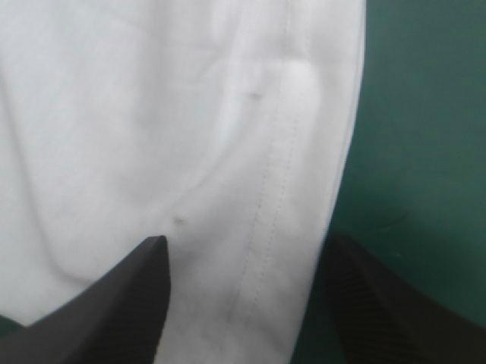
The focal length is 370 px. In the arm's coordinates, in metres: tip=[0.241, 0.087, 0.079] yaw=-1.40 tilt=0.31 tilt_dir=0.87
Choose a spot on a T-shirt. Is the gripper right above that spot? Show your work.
T-shirt: at (152, 114)
Going straight down, the gripper lands at: (247, 259)
Offset right in the picture ≈ -0.034 m
Offset up in the picture ≈ 0.048 m
Picture right, in the arm's axes = (cos(yaw), sin(yaw)) = (cos(-1.40), sin(-1.40)) = (0.170, -0.985)
Picture up, in the arm's axes = (-sin(yaw), cos(yaw)) = (0.985, 0.170)
Move = offset right × picture right + offset up × picture up = -0.034 × (0.170, -0.985) + 0.048 × (0.985, 0.170) = (0.042, 0.042) m
New position = tip + move = (0.241, 0.087) + (0.042, 0.042) = (0.283, 0.129) m
Length of the move = √(0.042² + 0.042²) = 0.059 m
Lined up (within 0.02 m)? 0.059 ≥ 0.02, so no
